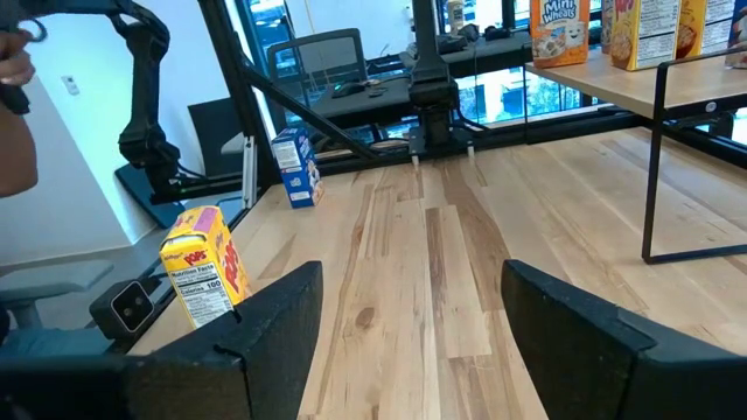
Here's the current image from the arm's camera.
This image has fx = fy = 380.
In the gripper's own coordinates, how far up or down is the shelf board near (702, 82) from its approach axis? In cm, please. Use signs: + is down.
-4.5

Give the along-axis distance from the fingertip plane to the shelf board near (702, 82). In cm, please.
26.5

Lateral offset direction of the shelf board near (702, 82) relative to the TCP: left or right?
right

